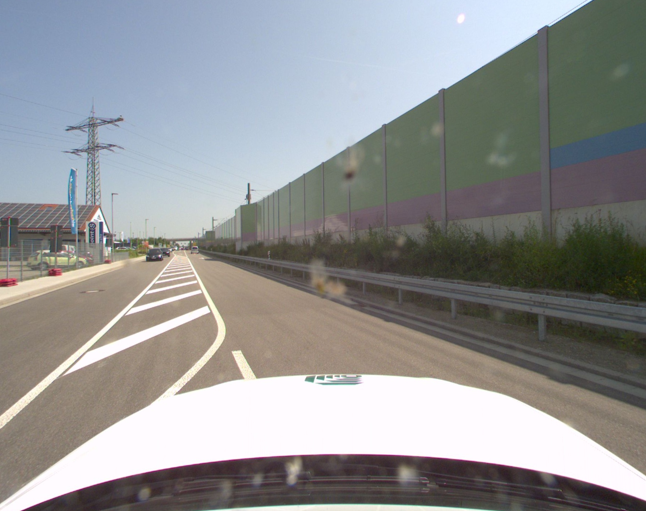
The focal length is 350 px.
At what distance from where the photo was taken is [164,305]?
31.9 feet

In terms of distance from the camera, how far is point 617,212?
7251mm

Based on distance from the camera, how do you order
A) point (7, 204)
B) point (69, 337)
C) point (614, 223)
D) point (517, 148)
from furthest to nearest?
point (7, 204)
point (517, 148)
point (614, 223)
point (69, 337)

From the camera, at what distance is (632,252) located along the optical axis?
651 cm

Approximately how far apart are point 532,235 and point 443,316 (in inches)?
102

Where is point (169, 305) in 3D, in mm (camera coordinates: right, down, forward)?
(-4124, 1317, 9530)

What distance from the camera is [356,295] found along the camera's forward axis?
35.4ft

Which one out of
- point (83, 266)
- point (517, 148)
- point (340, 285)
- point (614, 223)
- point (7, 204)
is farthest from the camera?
point (7, 204)

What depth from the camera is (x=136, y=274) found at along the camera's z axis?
22921mm

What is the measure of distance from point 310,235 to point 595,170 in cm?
1881

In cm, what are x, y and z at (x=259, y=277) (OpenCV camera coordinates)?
(-326, 112, 1817)

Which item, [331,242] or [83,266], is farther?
[83,266]

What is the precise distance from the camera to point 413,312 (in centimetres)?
797

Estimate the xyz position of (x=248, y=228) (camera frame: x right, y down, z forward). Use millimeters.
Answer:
(-9290, -3346, 43842)

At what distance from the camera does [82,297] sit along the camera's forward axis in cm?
1245

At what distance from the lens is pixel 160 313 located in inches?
336

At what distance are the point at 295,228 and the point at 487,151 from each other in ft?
63.3

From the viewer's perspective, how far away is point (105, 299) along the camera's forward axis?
37.4 feet

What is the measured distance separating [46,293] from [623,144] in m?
19.2

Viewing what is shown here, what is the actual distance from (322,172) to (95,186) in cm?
7029

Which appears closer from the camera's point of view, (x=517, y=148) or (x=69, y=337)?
(x=69, y=337)

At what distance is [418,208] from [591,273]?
24.3ft

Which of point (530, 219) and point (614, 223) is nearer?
point (614, 223)
